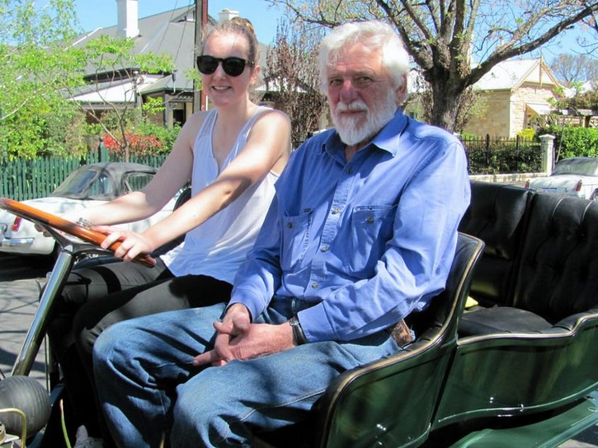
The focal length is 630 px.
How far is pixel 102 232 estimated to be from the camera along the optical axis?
6.56ft

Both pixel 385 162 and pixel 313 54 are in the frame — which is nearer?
pixel 385 162

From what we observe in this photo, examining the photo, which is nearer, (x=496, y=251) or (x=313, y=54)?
(x=496, y=251)

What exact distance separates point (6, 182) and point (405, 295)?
13.5 meters

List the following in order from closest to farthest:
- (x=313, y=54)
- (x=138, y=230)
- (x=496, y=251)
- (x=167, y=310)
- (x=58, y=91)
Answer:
(x=167, y=310) → (x=496, y=251) → (x=138, y=230) → (x=58, y=91) → (x=313, y=54)

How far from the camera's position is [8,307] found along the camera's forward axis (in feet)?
21.1

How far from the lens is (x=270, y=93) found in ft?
73.9

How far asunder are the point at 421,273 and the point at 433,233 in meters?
0.14

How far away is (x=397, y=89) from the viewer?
238 cm

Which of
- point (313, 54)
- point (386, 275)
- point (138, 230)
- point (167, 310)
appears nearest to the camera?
point (386, 275)

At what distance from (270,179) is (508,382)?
126cm

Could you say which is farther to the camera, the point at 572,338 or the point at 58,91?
the point at 58,91

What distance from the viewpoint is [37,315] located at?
81.6 inches

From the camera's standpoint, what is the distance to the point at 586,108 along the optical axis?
1456 inches

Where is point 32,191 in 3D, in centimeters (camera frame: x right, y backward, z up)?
(-595, -1395, 73)

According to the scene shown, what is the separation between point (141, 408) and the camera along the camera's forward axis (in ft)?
6.76

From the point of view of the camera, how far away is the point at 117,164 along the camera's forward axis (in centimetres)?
923

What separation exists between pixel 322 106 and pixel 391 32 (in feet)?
63.7

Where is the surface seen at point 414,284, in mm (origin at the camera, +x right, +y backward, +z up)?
(379, -2074, -199)

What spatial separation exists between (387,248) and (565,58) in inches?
656

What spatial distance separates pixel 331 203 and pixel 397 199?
243 millimetres

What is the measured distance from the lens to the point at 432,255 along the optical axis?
2.09 meters

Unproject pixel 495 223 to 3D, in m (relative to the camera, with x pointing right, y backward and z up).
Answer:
(1.09, -3.51, 0.00)
